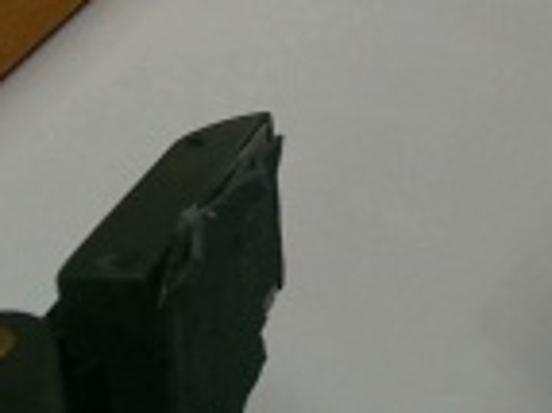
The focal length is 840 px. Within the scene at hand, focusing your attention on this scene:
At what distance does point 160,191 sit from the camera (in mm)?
86

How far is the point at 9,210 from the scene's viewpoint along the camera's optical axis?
184mm

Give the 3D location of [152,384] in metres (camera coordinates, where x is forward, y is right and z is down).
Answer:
(0.074, -0.009, 0.014)

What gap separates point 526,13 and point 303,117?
0.05 metres

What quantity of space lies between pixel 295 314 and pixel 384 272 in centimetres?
1.7

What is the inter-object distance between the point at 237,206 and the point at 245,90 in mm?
97

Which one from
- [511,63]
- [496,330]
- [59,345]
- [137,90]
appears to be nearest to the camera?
[59,345]

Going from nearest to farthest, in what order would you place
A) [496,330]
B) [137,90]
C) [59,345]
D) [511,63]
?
[59,345]
[496,330]
[511,63]
[137,90]

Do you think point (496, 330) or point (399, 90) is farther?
point (399, 90)

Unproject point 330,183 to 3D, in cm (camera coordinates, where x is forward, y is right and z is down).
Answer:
(16.4, 1.1, -0.5)

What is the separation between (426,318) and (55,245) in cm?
7.5

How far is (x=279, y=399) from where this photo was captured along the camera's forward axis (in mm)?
146

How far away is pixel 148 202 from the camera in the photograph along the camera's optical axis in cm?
8.4

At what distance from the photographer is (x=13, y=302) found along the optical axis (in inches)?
6.80

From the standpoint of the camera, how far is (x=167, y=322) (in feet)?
0.24

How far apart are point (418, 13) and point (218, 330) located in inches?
4.55

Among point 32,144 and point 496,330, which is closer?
point 496,330

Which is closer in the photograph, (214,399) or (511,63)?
(214,399)

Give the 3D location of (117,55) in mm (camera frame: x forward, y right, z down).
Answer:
(196, -34, -34)

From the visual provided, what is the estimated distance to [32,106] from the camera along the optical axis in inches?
7.74

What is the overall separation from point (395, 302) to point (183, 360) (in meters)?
0.08

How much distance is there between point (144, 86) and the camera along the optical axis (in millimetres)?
190

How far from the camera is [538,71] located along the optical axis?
0.16 metres
